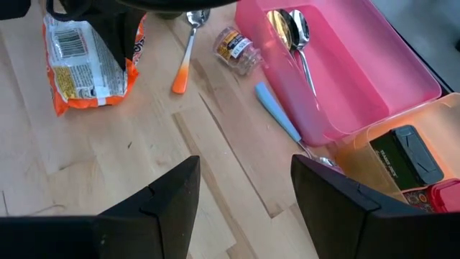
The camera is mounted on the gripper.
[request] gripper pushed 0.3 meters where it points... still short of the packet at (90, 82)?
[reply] no
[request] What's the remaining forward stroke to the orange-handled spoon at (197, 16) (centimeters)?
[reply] 27.0 centimeters
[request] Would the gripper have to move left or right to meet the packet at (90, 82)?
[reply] left
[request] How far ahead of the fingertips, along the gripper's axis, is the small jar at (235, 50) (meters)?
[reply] 0.206 meters
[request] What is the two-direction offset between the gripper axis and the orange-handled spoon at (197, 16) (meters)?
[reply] 0.056 meters left; 0.087 meters up
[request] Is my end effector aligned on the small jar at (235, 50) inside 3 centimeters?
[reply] no
